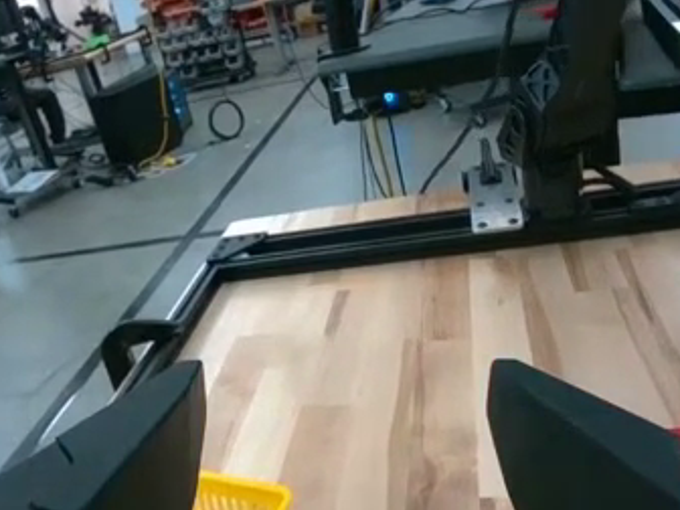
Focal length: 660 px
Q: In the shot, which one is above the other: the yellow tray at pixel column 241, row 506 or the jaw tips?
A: In the shot, the jaw tips are above the yellow tray at pixel column 241, row 506.
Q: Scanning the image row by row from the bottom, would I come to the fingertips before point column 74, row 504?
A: No.
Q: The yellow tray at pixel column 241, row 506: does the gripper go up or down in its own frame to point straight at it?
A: To aim directly at the yellow tray at pixel column 241, row 506, the end effector must shift, in its own frame, down.
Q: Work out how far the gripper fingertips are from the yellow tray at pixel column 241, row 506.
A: The fingertips are 11.4 in from the yellow tray at pixel column 241, row 506.
